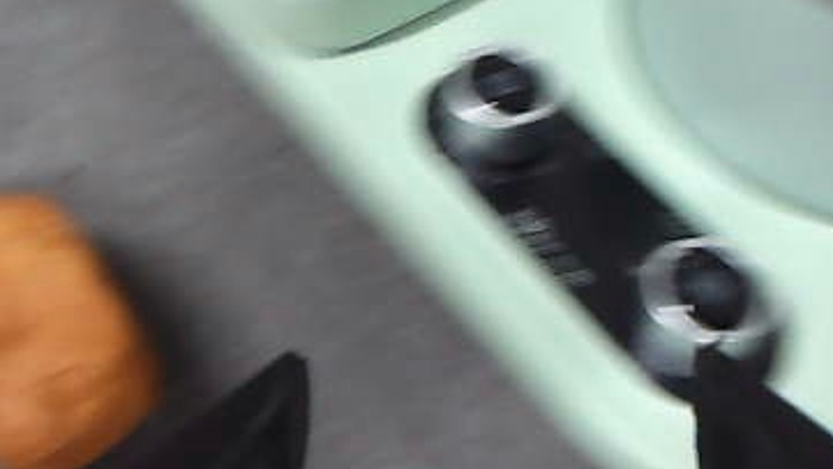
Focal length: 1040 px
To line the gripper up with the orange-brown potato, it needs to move 4.9 inches left.
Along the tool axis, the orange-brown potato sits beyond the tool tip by 5.4 inches.
